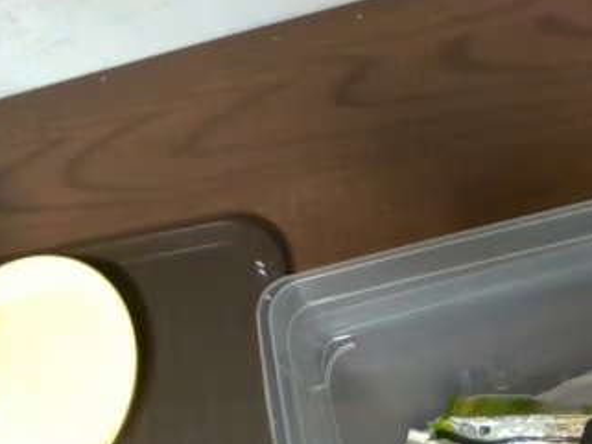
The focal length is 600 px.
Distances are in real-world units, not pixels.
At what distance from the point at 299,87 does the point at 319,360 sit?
0.23m

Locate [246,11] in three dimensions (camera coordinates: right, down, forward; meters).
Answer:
(-0.043, -0.179, 0.518)

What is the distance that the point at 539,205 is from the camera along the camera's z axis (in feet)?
1.35

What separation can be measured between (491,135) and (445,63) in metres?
0.07

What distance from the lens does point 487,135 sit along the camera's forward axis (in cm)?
44.4

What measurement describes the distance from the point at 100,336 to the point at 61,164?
171 mm

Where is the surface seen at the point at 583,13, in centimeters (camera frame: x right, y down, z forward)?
(21.8, -15.8, 47.1)

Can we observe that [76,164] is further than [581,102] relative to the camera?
Yes

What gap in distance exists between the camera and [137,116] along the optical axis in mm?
523

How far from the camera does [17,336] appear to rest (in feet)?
1.48

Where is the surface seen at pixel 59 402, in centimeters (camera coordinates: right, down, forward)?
(-17.2, 13.1, 42.1)

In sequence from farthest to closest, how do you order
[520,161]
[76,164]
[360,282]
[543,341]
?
1. [76,164]
2. [520,161]
3. [543,341]
4. [360,282]

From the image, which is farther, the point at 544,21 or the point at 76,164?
the point at 76,164

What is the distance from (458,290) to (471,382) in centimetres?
5.7

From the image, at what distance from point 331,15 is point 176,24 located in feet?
0.44

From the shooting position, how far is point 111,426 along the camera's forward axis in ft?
1.32

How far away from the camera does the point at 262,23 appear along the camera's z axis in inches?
20.92

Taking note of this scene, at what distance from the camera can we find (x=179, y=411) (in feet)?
1.32

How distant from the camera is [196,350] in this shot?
16.49 inches

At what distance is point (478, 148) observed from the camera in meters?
0.44

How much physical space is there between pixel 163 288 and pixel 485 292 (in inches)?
9.02

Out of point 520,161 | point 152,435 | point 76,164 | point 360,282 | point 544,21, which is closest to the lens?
point 360,282

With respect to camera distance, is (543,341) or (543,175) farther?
(543,175)
